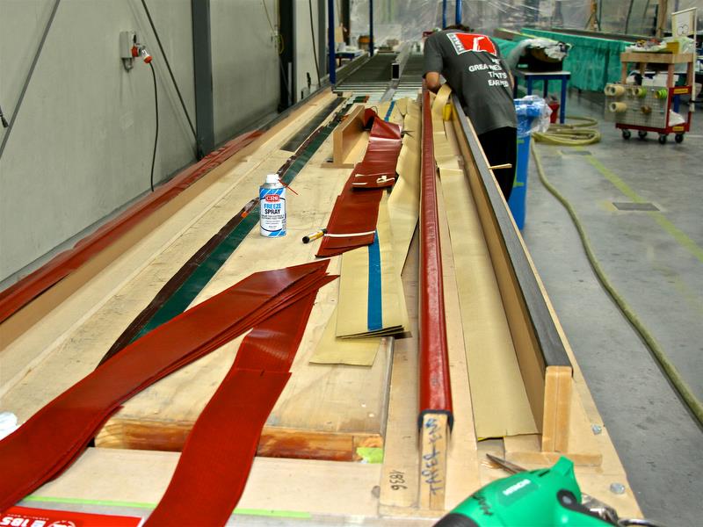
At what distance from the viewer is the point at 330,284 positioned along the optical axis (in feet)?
5.63

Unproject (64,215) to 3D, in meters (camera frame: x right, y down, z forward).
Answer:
(-1.63, -0.27, 4.05)

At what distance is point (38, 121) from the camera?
3.68m

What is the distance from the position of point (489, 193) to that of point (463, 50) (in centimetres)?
221

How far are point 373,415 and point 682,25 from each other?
25.6 feet

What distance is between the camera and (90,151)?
429 centimetres

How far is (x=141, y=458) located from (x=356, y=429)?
340mm

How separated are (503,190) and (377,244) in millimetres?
2370

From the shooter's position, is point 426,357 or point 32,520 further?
point 426,357

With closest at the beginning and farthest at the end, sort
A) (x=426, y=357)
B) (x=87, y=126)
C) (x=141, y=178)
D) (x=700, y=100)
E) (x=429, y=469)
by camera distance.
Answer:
(x=429, y=469) → (x=426, y=357) → (x=87, y=126) → (x=141, y=178) → (x=700, y=100)

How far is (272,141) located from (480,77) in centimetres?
130

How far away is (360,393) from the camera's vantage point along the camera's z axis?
1.23 metres

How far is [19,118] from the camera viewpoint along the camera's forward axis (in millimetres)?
3514

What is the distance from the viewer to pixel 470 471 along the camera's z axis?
3.50 ft

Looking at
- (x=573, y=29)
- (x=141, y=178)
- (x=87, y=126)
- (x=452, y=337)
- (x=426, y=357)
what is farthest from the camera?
(x=573, y=29)

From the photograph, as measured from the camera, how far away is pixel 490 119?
13.3 ft

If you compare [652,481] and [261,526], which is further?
[652,481]

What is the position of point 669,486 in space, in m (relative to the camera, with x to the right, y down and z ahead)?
(1.03, 0.72, 2.30)

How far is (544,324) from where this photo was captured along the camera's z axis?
49.0 inches

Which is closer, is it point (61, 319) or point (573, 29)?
point (61, 319)

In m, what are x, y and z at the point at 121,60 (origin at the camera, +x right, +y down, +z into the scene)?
(-1.51, -1.33, 4.66)

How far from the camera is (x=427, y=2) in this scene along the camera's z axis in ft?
51.0

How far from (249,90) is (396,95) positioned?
313cm
